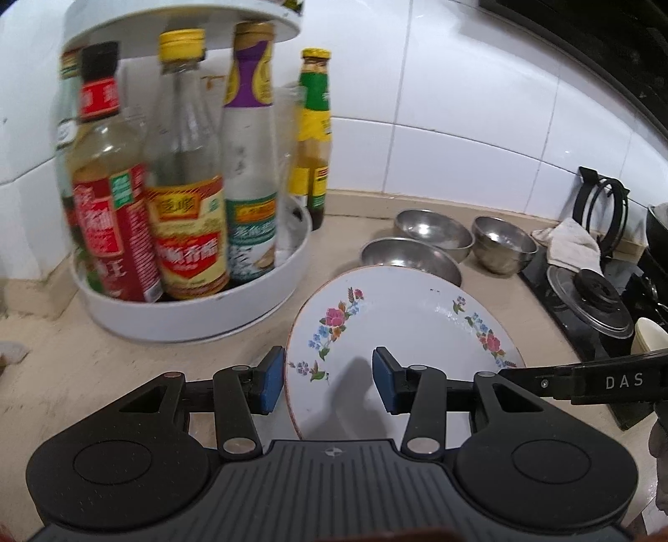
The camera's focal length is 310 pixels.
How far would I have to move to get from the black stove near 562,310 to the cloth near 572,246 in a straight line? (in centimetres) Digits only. 24.3
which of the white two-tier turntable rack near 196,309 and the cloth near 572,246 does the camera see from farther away cloth
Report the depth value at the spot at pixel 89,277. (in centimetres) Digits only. 24.9
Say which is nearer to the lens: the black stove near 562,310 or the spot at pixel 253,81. spot at pixel 253,81
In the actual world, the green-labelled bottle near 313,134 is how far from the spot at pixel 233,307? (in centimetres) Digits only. 25.5
